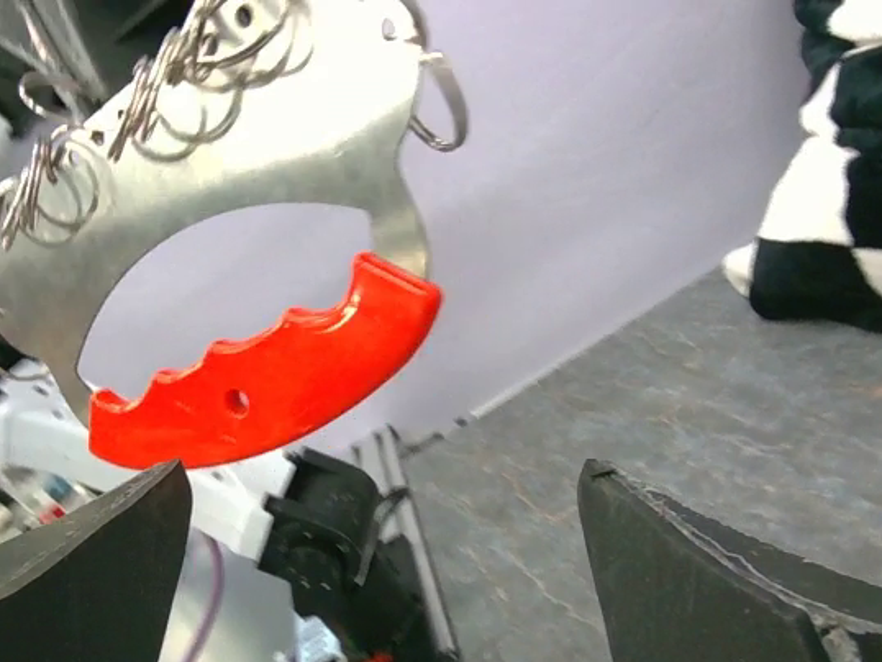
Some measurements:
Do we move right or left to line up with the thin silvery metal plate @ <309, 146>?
left
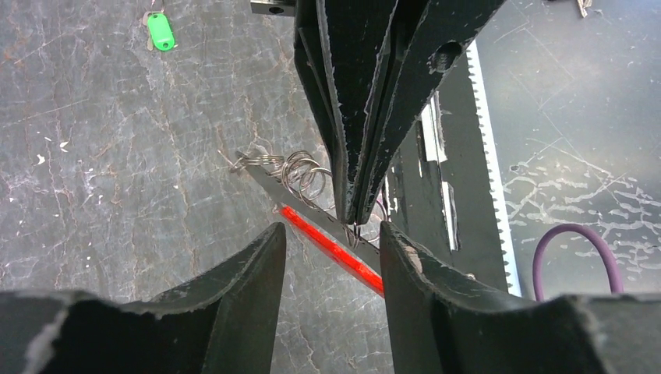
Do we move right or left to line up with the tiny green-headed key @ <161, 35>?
left
